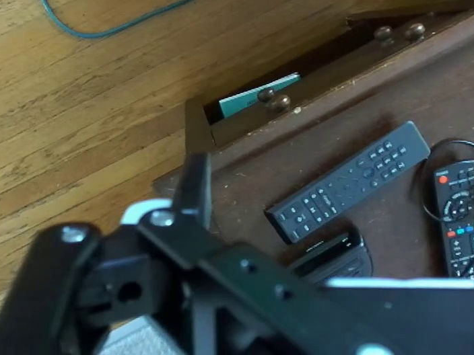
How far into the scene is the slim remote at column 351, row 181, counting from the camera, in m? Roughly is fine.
Roughly 0.51 m.
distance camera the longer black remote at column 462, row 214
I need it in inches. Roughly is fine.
It's roughly 21 in from the lens.
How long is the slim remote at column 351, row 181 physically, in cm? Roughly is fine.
Roughly 18 cm at its longest.
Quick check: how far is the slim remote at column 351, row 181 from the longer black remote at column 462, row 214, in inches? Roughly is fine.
Straight line: 5 in.
